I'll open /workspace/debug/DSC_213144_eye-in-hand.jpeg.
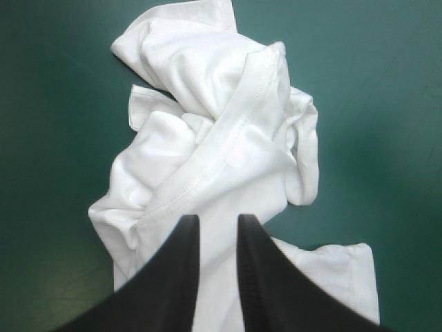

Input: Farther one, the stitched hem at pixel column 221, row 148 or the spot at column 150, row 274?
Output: The stitched hem at pixel column 221, row 148
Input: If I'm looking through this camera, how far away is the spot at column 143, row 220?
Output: Approx. 26.7 centimeters
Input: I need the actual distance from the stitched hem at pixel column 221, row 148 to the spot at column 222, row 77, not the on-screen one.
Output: Approx. 6.7 centimeters
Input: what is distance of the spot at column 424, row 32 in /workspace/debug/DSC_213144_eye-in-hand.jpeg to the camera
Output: Approx. 35.0 centimeters
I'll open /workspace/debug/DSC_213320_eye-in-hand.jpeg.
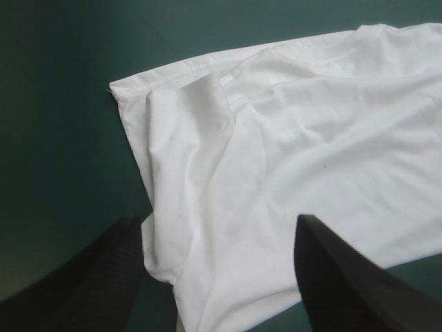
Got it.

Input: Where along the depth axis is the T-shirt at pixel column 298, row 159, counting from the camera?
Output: Approx. 39.7 centimeters
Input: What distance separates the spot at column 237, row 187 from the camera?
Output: Approx. 38.2 centimeters
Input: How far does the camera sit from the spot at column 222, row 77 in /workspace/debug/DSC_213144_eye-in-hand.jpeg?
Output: Approx. 29.4 centimeters
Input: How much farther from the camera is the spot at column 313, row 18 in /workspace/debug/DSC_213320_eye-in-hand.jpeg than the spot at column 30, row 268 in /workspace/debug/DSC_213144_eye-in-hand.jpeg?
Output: 14.0 centimeters
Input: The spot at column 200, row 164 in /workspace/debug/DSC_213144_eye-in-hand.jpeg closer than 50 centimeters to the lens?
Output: Yes
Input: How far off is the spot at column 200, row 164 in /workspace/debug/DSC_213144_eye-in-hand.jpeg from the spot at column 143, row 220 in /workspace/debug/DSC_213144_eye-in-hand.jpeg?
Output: Approx. 6.3 centimeters
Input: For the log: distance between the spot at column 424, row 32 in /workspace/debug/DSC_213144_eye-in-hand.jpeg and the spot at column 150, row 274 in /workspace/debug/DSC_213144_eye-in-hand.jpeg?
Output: Approx. 38.1 centimeters
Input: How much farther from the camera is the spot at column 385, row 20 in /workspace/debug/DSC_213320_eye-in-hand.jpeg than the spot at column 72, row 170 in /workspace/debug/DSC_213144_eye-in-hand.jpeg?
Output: 14.3 centimeters
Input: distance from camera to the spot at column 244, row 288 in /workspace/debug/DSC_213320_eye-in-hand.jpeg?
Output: Approx. 35.0 centimeters
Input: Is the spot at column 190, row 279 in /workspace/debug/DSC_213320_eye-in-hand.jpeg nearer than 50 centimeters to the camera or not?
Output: Yes
